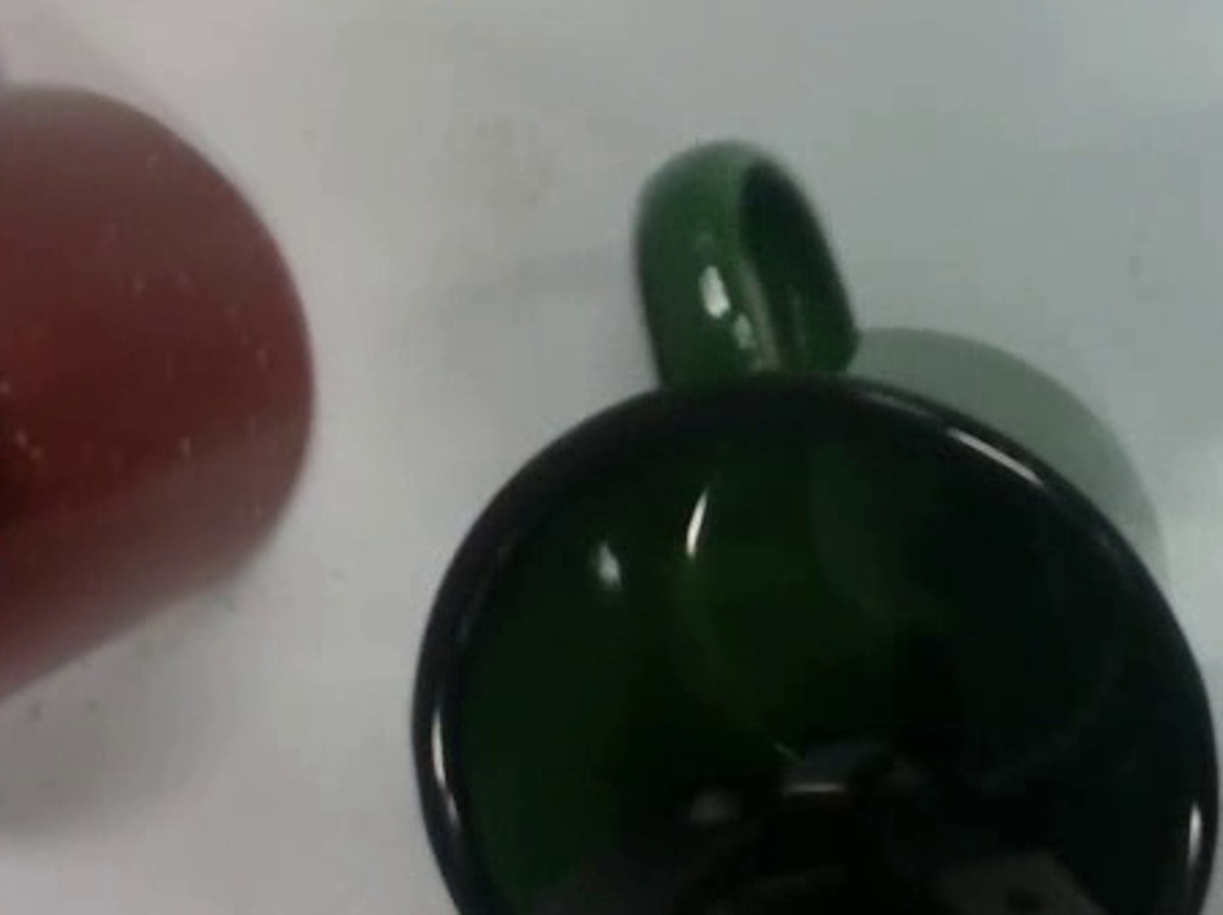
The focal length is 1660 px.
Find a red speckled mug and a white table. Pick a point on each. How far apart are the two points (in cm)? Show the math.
Red speckled mug: pixel (111, 361), depth ≈ 23.4 cm
White table: pixel (1205, 31), depth ≈ 24.5 cm
Offset in the image plane ≈ 16.2 cm
Depth offset = 24.5 − 23.4 = 1.1 cm
Distance = √(offset in the image plane² + depth offset²) = √(16.2² + 1.1²) = 16.2 cm
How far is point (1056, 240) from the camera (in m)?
0.255
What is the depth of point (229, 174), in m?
0.278
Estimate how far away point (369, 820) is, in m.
0.300
